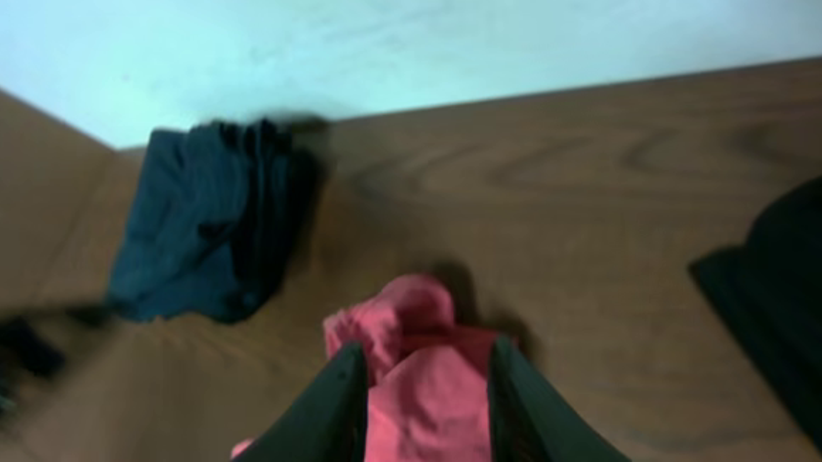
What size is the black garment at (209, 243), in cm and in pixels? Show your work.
Real span ≈ 23.2 cm
Edges: (191, 311), (243, 127)
Span in the image = sqrt((243 - 191)^2 + (311 - 127)^2) = 191 px
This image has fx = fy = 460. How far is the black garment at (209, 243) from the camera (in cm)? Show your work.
Depth = focal length * real span / span in the image = 460 * 23.2 / 191 = 55.9 cm
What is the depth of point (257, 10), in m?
0.503
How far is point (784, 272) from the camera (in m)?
0.327
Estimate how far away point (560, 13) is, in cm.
42.0
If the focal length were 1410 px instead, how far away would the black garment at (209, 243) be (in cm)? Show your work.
Depth = focal length * real span / span in the image = 1410 * 23.2 / 191 = 171.3 cm
